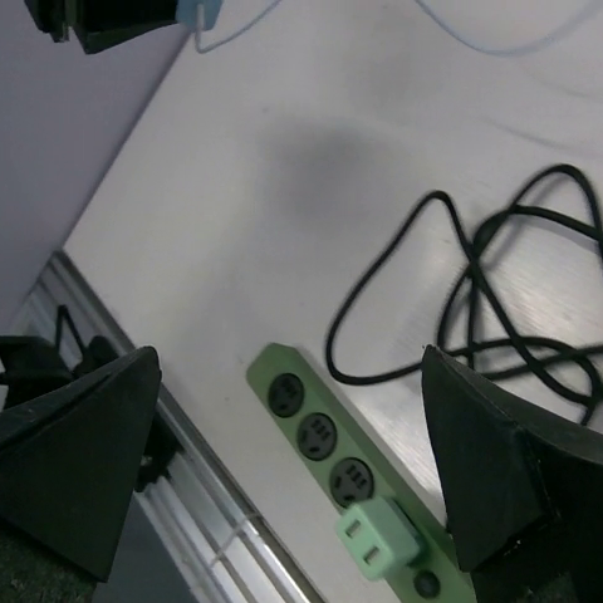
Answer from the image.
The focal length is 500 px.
Q: If the gripper swept sideways toward the pale green plug, which of its sides, left or right, would the gripper reach first, as seen from the camera? Format: JSON
A: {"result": "left"}
Q: Turned upside down, would this picture show the pale green plug on the gripper's left? Format: JSON
A: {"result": "yes"}
